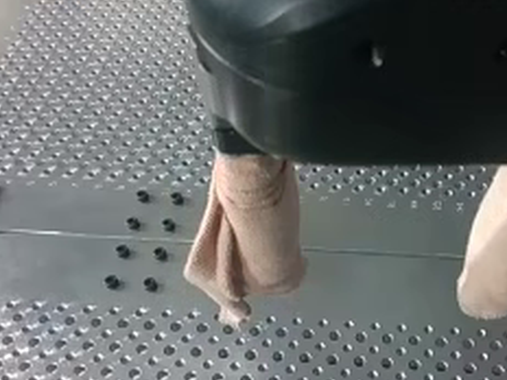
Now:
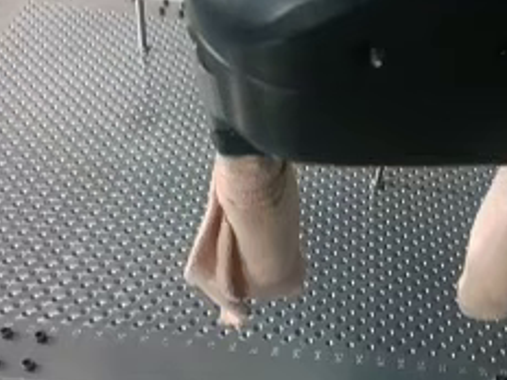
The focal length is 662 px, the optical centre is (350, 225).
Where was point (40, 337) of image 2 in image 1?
[176, 199]
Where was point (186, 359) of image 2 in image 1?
[323, 214]
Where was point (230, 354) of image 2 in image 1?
[368, 209]
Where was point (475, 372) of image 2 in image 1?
out of view
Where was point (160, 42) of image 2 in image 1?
out of view
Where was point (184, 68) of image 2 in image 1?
out of view
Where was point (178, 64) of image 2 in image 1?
out of view
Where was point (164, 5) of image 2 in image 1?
out of view
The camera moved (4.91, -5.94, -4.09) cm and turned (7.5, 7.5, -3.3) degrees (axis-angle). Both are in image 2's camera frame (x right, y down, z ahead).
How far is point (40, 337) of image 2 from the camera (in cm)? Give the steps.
Same point in image 1: (176, 199)
Lens distortion: small
With the camera's turn undone = (176, 199) rotated by (-7.5, -7.5, 3.3) degrees = (78, 274)
Parallax in y = 274 - 337 = -63 px
Pixels from centre = 274 - 225 = 49 px
Depth = (focal length * move down - pixels from centre * move ahead) / parallax = (662 * (-5.94) - 49 * (-4.09)) / (-63) = (-3932.28 - (-200.41)) / (-63) = -3731.87 / (-63) = 59.2 cm
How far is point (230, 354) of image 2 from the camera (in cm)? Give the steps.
Same point in image 1: (368, 209)
Lens distortion: small
With the camera's turn undone = (368, 209) rotated by (-7.5, -7.5, 3.3) degrees = (279, 295)
Parallax in y = 295 - 354 = -59 px
Pixels from centre = 295 - 225 = 70 px
Depth = (focal length * move down - pixels from centre * move ahead) / parallax = (662 * (-5.94) - 70 * (-4.09)) / (-59) = (-3932.28 - (-286.3)) / (-59) = -3645.98 / (-59) = 61.8 cm
